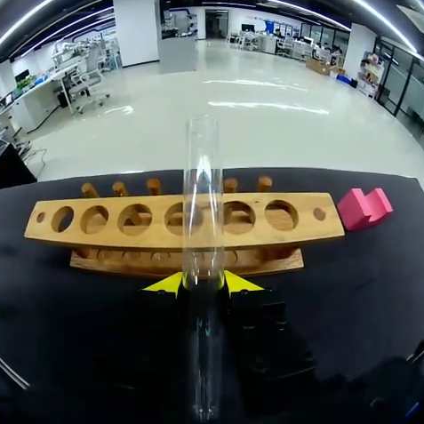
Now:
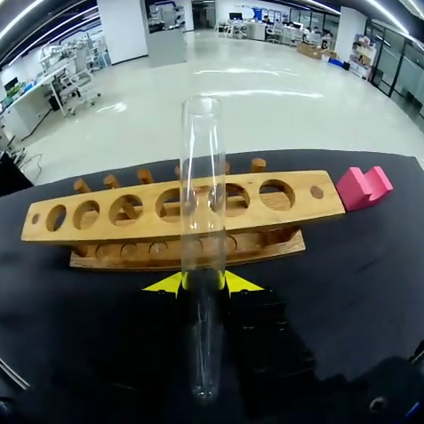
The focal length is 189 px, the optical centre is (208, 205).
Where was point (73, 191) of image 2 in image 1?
[80, 193]
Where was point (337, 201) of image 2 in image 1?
[337, 223]
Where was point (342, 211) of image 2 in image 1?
[342, 233]
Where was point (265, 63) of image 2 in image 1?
[274, 77]
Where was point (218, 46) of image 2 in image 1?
[228, 57]
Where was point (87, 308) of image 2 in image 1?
[85, 309]
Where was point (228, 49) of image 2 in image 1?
[238, 60]
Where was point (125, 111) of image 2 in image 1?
[133, 114]
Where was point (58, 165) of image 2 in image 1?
[62, 162]
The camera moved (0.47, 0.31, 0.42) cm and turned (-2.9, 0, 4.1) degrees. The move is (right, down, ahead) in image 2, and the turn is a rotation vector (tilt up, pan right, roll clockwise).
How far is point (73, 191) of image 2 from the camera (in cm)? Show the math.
Match in image 1: (80, 193)
Lens distortion: too large to triangulate
Depth ≈ 20.8 cm
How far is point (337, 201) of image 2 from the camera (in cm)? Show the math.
Match in image 1: (337, 223)
Lens distortion: too large to triangulate
Depth ≈ 10.1 cm
